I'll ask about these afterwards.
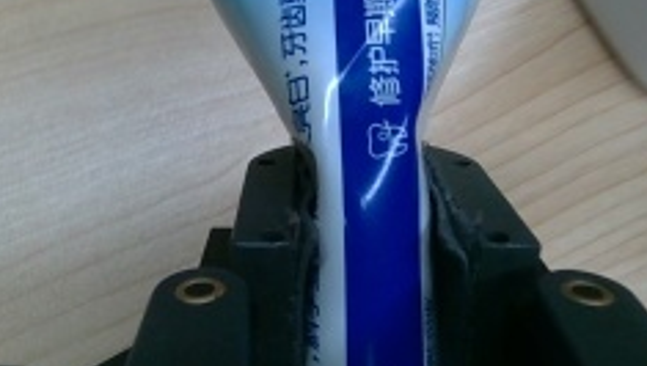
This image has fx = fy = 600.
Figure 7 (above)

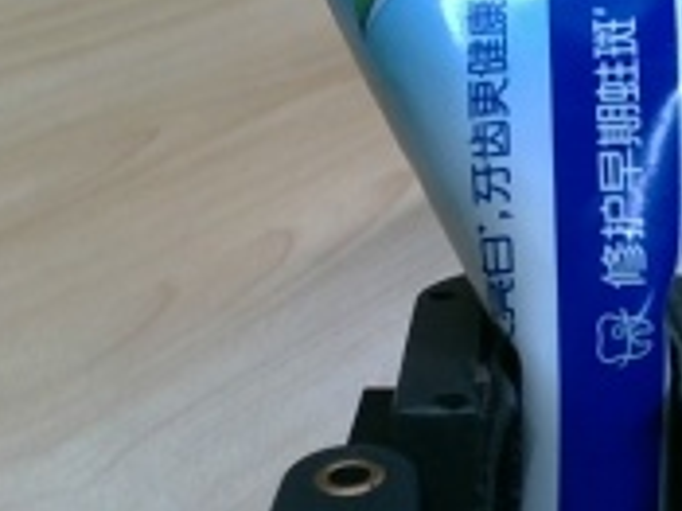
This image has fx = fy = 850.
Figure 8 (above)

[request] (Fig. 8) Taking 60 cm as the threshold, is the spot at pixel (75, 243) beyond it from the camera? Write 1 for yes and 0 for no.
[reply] 0
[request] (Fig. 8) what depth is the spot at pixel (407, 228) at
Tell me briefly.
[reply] Somewhere near 29.7 cm.
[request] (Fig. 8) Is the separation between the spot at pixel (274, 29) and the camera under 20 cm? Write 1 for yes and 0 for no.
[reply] 0
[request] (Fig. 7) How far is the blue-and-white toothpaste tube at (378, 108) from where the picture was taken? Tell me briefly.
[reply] Somewhere near 8.1 cm.
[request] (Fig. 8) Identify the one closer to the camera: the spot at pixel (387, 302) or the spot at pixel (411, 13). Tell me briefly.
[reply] Pretty sure it's the spot at pixel (411, 13).
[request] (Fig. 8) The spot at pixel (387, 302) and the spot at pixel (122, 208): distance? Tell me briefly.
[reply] My estimate is 9.5 cm.
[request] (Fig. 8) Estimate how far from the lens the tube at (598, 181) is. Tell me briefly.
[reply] Estimated at 7.5 cm.
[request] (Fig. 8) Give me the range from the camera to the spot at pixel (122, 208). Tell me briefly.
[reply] The spot at pixel (122, 208) sits about 30.1 cm away.
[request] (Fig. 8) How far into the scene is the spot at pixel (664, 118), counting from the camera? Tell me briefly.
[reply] I'd estimate 7.3 cm.
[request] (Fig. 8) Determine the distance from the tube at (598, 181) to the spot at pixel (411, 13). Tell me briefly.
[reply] It comes to 2.3 cm.
